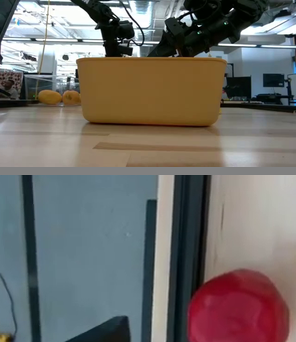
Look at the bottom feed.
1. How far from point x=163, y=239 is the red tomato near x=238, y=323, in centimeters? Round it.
I'd say 10 cm.
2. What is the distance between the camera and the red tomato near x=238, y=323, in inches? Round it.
The depth is 7 in.
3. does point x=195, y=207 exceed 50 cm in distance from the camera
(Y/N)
N.
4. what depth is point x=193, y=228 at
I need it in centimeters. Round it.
It's 23 cm away.
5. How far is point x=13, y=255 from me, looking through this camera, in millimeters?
I'd say 1783 mm.
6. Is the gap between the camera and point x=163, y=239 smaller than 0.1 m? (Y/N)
N.
